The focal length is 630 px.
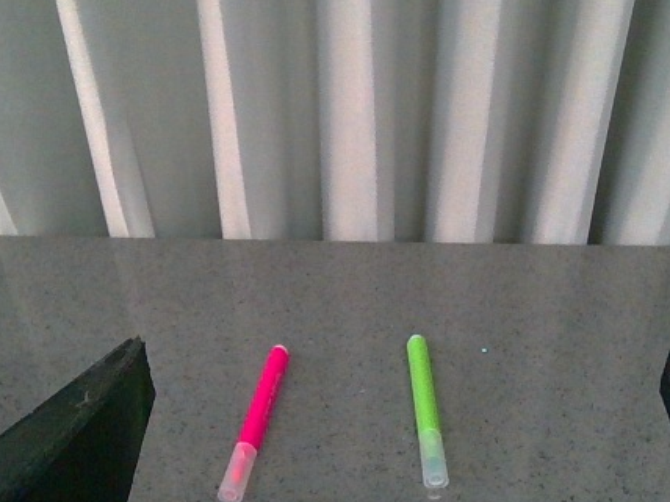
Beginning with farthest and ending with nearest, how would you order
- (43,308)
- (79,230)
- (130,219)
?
1. (79,230)
2. (130,219)
3. (43,308)

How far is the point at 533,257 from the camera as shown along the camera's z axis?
2.098 ft

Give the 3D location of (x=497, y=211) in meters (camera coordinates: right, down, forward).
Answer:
(0.174, -0.042, 0.667)

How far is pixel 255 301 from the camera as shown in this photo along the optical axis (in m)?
0.578

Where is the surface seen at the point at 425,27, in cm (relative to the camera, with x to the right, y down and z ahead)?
(8.5, -21.3, 58.0)

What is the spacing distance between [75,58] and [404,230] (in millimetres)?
369

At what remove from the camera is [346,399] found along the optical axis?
18.31 inches

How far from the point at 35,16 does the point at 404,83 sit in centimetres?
35.6

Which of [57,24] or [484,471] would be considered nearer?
[484,471]

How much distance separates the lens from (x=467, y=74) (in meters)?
0.565

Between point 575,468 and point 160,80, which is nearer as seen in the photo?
point 575,468

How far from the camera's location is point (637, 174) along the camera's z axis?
23.94 inches

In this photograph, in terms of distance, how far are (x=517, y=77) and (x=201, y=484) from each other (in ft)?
1.465

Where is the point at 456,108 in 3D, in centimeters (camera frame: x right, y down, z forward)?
(11.6, -13.6, 58.6)

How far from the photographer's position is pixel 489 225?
2.172 feet

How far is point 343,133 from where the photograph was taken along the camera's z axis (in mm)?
608

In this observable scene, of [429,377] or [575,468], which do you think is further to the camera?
[429,377]

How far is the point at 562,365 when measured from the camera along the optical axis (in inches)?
19.41

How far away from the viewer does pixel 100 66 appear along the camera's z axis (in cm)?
56.7

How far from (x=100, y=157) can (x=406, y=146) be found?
1.001 ft

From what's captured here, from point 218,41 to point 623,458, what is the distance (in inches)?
18.07

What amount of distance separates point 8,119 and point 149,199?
15.7 cm

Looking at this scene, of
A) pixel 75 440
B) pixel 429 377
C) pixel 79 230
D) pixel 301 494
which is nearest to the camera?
pixel 75 440
